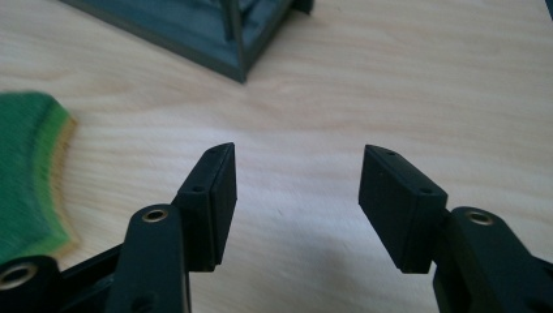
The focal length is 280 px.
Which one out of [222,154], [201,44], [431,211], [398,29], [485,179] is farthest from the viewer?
[398,29]

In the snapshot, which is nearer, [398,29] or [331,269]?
[331,269]

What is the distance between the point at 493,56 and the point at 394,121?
98 millimetres

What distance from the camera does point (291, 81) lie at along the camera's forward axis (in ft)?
0.610

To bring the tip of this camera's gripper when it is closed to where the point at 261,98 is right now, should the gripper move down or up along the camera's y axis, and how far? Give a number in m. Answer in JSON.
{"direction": "up", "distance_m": 0.043}

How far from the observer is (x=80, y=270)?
0.062 meters

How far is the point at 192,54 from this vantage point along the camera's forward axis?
0.627ft

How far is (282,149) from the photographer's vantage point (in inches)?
6.22

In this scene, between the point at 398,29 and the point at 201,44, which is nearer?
the point at 201,44

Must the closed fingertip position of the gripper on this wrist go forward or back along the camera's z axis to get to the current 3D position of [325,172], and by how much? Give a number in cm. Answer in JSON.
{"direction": "forward", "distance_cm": 3.8}

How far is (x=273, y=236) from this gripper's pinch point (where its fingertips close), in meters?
0.039

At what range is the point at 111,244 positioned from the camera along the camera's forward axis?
133 millimetres

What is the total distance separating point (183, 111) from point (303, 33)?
0.108 meters

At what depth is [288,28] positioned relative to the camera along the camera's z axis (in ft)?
0.711

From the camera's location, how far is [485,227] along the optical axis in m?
0.063

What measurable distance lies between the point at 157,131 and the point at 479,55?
22.0cm

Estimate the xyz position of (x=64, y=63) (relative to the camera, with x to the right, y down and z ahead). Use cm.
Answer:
(-15.3, -6.7, 20.4)

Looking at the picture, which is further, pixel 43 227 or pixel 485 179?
pixel 485 179

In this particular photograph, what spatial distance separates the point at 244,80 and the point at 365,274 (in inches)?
5.23

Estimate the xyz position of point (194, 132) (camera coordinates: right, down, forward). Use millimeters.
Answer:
(-48, -14, 166)

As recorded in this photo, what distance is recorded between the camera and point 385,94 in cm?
17.8

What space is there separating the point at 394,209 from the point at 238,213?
0.263ft

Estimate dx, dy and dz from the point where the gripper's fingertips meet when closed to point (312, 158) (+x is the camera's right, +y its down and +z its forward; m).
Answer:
(0.011, -0.005, 0.042)

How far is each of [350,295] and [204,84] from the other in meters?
0.149

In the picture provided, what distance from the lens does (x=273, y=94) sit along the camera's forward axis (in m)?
0.180

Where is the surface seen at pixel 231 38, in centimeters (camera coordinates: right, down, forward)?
(-2.8, -7.4, 17.8)

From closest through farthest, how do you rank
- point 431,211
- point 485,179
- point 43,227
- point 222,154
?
point 431,211, point 222,154, point 43,227, point 485,179
